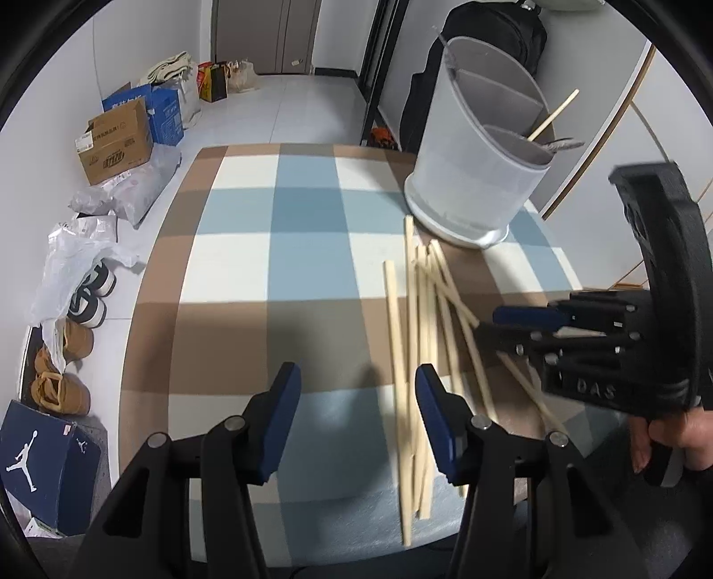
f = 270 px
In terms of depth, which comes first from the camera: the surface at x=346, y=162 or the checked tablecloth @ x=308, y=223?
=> The checked tablecloth @ x=308, y=223
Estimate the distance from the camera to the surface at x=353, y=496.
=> 122 mm
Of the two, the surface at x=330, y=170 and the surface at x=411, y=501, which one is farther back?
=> The surface at x=330, y=170
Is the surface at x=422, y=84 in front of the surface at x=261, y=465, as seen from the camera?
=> No
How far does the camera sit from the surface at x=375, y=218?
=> 234 mm
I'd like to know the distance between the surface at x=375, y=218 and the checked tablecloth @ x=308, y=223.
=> 60 mm
